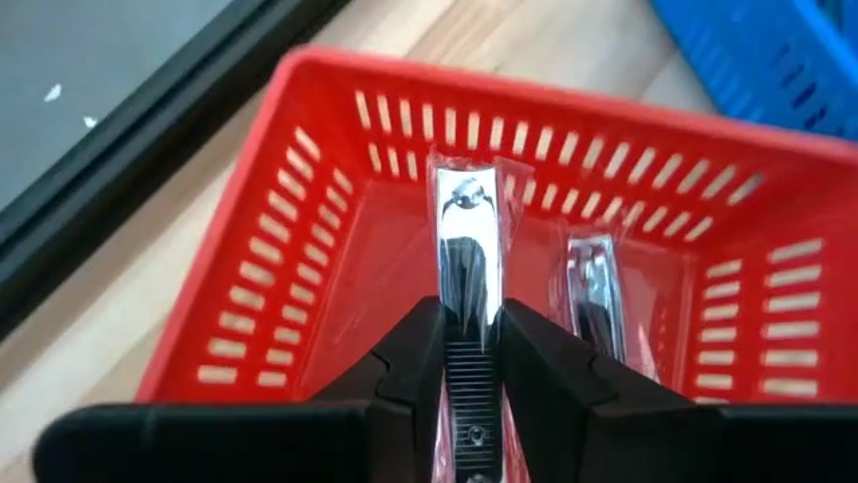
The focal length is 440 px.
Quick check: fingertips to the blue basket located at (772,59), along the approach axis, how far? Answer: 4.3 centimetres
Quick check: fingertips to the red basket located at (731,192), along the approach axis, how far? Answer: 2.3 centimetres
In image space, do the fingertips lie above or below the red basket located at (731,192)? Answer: Below
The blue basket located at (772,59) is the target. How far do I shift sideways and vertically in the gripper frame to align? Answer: 9.1 centimetres right, then 6.4 centimetres up
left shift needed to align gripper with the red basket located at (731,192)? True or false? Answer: False
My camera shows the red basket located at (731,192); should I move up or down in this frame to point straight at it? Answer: Up
